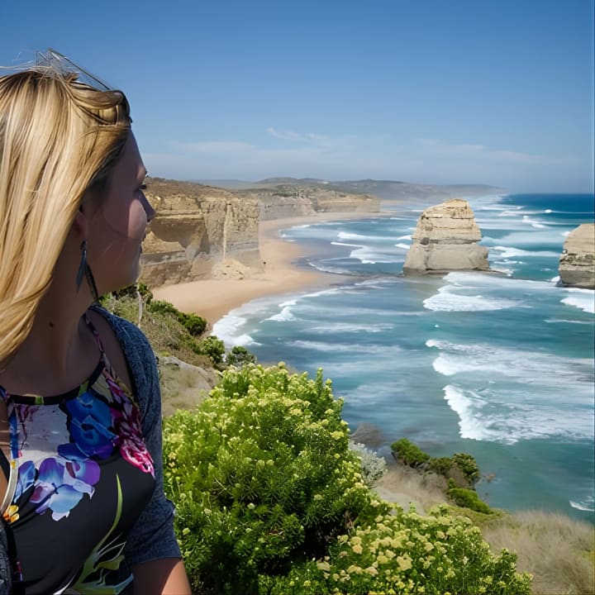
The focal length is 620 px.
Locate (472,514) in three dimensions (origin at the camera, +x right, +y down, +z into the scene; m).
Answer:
(2.71, 3.37, 9.59)

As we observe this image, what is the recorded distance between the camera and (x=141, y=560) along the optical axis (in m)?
1.41

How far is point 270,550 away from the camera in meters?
4.48

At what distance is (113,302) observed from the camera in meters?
14.1

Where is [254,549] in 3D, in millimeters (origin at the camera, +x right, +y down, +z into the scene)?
(-304, 1801, 4406)

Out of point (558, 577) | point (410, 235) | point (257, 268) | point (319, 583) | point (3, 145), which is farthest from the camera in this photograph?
point (410, 235)

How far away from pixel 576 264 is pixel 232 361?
85.8 ft

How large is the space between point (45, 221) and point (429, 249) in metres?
41.4

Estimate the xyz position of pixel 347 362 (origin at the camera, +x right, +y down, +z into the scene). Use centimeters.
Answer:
(168, 218, 2072)

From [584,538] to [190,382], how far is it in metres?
6.53

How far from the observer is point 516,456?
13.9m

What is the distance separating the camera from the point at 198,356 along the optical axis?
52.2 feet

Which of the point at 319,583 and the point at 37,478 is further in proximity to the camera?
the point at 319,583

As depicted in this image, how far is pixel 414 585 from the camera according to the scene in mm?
4527

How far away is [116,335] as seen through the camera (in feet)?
4.76

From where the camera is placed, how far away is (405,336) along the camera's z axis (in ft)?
79.7

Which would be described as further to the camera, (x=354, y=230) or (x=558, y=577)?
(x=354, y=230)

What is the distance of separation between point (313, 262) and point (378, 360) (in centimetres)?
2587

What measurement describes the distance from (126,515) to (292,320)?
2540cm

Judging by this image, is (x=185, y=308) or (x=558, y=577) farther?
(x=185, y=308)

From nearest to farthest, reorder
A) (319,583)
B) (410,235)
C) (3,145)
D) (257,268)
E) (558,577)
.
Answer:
(3,145)
(319,583)
(558,577)
(257,268)
(410,235)

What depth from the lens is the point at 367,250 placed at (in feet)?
179

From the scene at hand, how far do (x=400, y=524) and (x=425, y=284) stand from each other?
3280 cm
